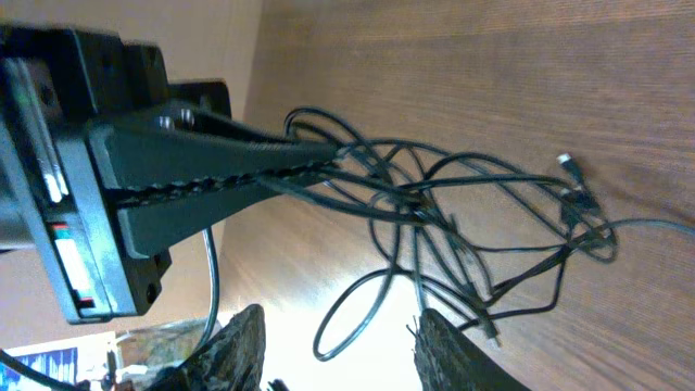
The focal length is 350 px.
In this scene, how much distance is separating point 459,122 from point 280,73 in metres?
0.440

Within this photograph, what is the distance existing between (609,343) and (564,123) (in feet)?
0.583

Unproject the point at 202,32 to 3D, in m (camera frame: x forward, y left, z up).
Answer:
(0.736, 0.298, 0.342)

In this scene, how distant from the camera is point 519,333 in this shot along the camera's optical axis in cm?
31.6

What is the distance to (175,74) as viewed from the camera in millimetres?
728

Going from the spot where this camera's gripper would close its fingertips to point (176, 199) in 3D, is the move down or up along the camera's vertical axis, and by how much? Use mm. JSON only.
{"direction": "up", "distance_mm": 33}

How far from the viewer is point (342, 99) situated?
1.771 feet

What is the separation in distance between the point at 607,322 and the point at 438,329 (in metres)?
0.270

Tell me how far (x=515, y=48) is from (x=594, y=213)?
0.555 feet

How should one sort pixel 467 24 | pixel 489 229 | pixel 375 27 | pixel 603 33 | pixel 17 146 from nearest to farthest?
pixel 17 146
pixel 603 33
pixel 489 229
pixel 467 24
pixel 375 27

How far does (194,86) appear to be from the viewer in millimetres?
193

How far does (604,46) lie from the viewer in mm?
279

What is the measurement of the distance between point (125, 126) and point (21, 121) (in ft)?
0.097

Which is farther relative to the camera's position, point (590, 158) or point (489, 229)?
point (489, 229)

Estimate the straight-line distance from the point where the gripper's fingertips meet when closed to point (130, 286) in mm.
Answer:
77

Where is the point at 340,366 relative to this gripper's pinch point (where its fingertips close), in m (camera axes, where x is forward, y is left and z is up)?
(0.411, 0.006, -0.213)

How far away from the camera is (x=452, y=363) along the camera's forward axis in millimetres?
67

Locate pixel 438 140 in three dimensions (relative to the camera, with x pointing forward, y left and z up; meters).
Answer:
(0.398, -0.106, 0.061)

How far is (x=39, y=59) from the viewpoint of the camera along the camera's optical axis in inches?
4.14

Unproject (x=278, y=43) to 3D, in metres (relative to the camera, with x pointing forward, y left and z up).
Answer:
(0.717, 0.135, 0.307)

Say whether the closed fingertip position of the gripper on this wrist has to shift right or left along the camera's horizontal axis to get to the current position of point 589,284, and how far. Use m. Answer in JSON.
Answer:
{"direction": "right", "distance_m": 0.194}

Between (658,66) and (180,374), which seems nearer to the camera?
(180,374)

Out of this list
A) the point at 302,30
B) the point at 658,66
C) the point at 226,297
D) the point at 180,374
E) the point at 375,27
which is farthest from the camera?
the point at 226,297

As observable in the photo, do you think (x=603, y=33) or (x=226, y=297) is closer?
(x=603, y=33)

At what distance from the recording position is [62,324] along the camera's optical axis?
69.6 cm

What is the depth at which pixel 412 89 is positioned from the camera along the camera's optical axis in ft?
1.421

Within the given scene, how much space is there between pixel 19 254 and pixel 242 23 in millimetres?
627
